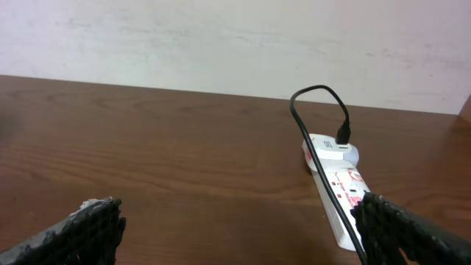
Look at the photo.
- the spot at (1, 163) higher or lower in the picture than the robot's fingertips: higher
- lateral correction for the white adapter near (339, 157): right
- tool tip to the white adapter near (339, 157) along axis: 9 in
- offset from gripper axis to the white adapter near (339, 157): 6 in to the right and 4 in down
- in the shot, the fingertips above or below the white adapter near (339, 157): below
